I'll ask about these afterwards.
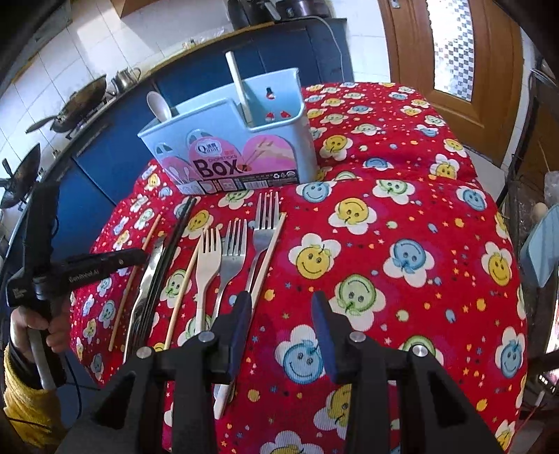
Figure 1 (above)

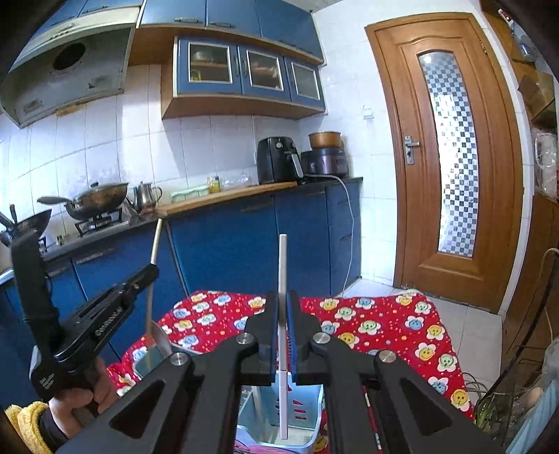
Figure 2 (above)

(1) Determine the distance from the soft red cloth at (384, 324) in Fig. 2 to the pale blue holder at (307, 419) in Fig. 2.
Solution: ~223 millimeters
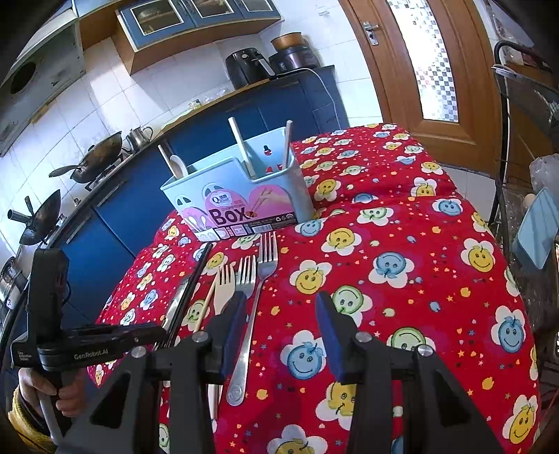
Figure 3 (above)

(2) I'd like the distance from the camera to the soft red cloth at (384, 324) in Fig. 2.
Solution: ~329 millimeters
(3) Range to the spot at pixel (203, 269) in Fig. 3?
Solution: ~273 millimeters
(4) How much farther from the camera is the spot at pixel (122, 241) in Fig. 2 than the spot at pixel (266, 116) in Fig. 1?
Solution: 346 millimeters
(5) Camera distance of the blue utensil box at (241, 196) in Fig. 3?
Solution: ~248 millimeters
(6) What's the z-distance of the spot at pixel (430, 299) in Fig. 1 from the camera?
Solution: ~115 millimeters
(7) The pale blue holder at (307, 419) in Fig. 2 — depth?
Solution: ~178 millimeters
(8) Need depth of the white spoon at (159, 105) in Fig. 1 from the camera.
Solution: ~200 millimeters
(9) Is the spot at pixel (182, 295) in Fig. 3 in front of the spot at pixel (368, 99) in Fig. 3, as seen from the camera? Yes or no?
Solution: Yes
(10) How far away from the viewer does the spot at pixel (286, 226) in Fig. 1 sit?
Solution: ~186 millimeters
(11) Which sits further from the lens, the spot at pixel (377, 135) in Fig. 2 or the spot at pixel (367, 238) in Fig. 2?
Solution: The spot at pixel (367, 238) in Fig. 2
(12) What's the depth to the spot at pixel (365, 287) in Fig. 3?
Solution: ~160 millimeters
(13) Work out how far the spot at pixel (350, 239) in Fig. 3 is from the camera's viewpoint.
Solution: ~206 millimeters
